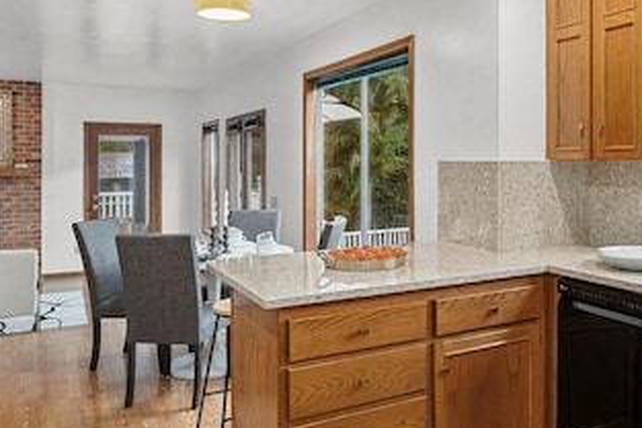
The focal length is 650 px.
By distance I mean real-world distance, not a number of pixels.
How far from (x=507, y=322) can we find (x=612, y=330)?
0.42 meters

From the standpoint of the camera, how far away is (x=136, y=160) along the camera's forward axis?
9.51 meters

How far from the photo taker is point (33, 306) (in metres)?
5.82

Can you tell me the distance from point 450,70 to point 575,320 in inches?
59.9

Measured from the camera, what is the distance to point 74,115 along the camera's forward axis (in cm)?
887

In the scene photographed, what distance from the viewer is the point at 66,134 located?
8874 millimetres

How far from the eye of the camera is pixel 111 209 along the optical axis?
942 centimetres

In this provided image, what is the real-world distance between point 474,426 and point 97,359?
9.70 ft

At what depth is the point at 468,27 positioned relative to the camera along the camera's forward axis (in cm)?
324

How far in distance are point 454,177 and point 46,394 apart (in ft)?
8.98

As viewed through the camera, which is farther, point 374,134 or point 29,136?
point 29,136

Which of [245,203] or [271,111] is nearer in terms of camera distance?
[271,111]

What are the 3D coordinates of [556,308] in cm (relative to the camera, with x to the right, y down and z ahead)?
(99, 40, 265)

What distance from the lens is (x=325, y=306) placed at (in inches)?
90.4

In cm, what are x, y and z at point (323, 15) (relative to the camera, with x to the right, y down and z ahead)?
(3, -140, 458)

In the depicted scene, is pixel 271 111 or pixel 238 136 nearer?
pixel 271 111

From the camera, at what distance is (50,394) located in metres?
4.28

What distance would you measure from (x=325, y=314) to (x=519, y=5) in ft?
5.97

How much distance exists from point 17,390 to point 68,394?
0.36 m

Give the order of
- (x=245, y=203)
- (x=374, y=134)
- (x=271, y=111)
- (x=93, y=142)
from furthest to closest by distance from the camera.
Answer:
(x=93, y=142) → (x=245, y=203) → (x=271, y=111) → (x=374, y=134)

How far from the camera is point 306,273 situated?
268cm

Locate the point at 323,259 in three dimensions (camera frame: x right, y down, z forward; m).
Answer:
(0.02, 0.19, 2.92)

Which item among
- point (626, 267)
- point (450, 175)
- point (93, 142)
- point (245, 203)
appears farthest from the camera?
point (93, 142)
